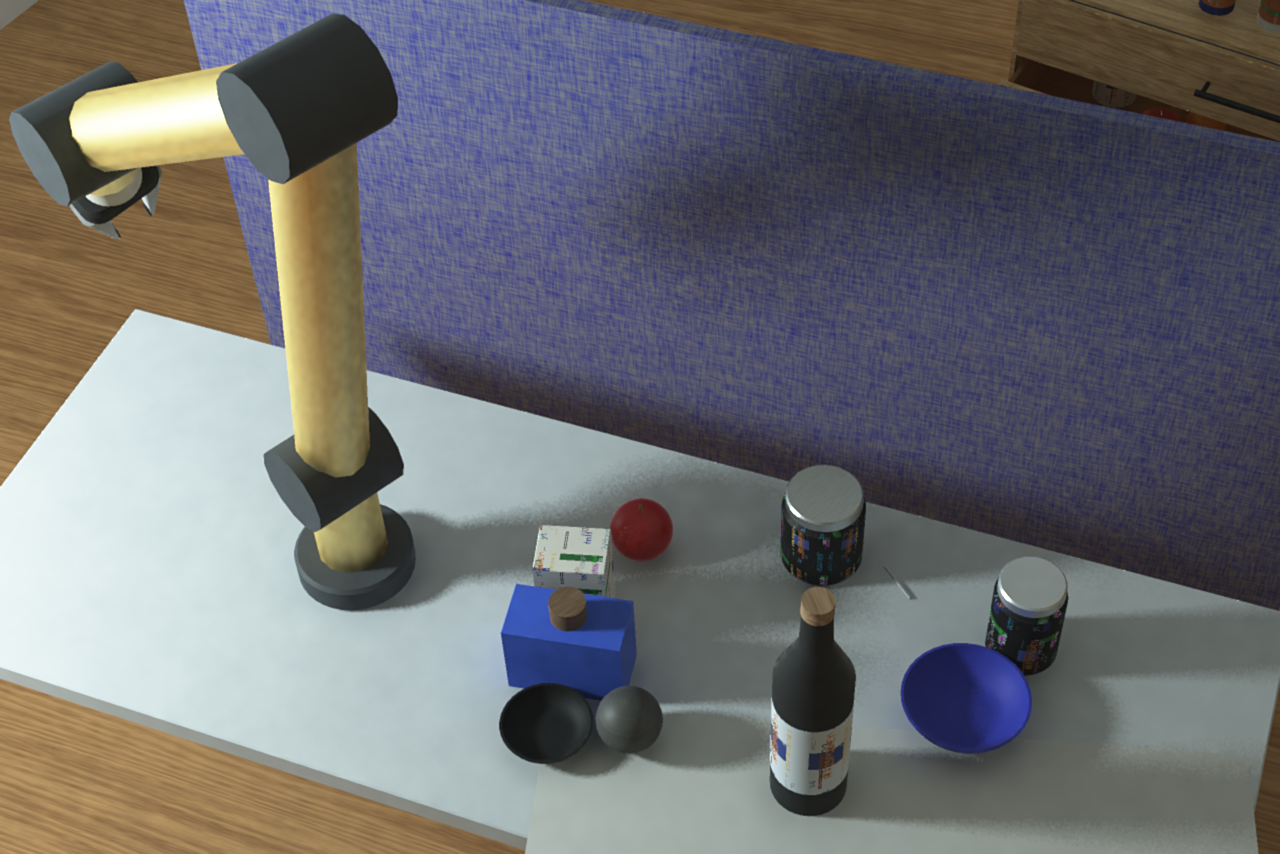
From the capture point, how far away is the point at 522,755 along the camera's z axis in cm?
195.0

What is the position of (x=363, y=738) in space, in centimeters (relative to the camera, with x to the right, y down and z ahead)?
(-27.9, 31.5, 198.8)

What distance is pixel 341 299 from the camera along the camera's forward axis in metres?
1.723

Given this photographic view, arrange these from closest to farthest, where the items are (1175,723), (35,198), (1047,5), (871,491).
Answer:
(1175,723)
(871,491)
(1047,5)
(35,198)

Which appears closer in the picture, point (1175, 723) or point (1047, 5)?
point (1175, 723)

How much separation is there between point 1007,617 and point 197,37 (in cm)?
120.7

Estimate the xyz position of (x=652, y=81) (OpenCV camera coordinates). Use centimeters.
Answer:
(1.4, -38.3, 218.1)

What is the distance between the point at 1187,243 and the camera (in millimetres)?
2075

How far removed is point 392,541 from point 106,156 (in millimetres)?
549

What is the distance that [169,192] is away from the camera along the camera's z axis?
12.866ft

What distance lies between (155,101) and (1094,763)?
108.6cm

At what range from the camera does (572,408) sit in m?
2.661

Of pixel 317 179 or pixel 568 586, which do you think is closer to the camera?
pixel 317 179

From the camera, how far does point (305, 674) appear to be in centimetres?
204.2

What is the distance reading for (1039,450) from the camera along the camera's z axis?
2388mm

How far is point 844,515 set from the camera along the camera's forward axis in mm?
2020

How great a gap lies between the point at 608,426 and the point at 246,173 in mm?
581

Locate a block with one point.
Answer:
[569,653]

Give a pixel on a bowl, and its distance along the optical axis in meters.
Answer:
(966, 698), 1.989 meters
